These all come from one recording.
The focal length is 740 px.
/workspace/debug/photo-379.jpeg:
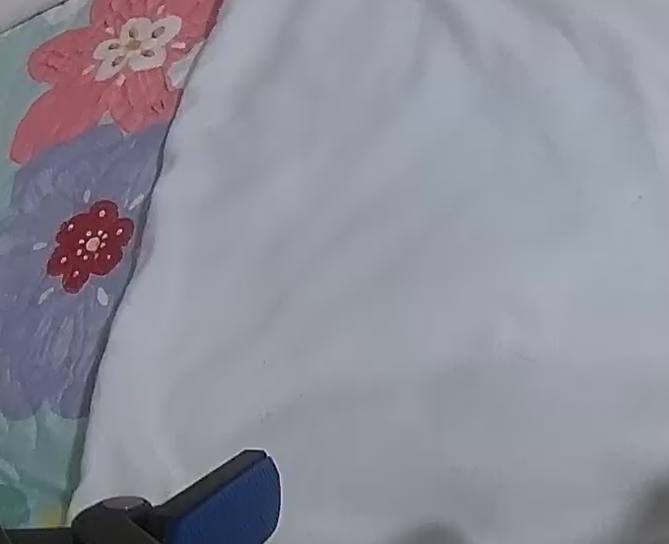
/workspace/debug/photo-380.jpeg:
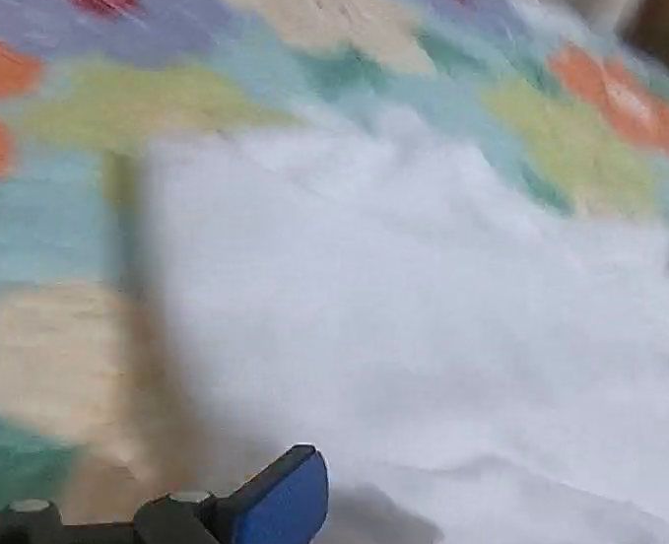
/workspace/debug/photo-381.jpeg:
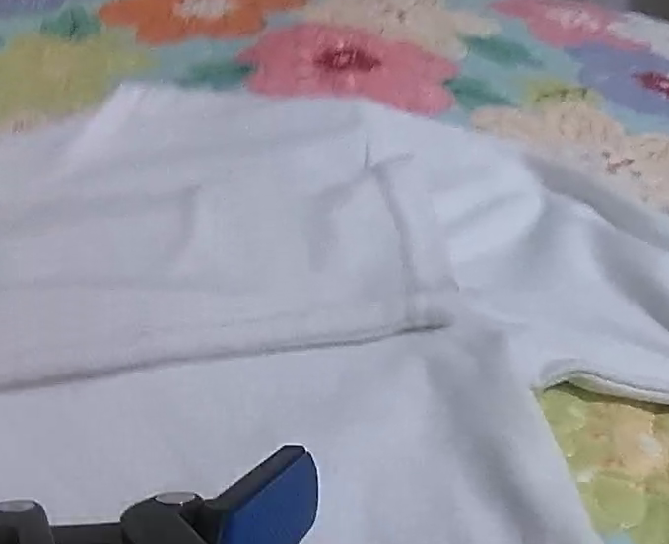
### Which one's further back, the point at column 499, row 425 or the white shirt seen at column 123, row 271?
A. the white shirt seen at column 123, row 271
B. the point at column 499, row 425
A

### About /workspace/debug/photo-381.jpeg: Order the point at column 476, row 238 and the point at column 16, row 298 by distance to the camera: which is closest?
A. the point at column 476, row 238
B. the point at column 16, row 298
B

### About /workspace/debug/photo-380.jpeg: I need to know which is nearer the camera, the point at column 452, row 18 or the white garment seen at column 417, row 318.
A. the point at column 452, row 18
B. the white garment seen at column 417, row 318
B

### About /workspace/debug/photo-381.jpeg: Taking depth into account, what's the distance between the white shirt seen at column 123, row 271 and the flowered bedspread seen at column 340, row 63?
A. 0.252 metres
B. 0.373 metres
A

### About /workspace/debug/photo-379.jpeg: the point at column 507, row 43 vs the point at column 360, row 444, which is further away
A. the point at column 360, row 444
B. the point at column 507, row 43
B

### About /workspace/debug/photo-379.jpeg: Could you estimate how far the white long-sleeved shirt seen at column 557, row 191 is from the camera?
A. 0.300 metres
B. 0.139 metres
A

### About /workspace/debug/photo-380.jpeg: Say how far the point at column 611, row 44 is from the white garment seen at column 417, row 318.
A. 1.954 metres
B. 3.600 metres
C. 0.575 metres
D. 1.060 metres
C

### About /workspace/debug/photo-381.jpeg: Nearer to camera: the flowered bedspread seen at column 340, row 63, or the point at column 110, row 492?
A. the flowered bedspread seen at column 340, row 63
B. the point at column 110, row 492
B

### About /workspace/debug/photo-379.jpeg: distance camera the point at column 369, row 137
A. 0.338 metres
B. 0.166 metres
A

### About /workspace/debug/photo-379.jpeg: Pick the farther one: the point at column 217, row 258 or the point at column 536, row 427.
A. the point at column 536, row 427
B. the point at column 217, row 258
B

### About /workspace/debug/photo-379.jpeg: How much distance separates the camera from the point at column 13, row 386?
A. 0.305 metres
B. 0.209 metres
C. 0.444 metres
A

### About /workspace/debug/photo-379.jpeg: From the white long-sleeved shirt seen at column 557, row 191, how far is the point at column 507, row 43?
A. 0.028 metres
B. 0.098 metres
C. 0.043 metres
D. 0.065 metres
B

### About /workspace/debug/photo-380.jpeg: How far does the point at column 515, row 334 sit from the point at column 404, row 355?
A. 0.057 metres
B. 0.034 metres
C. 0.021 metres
A

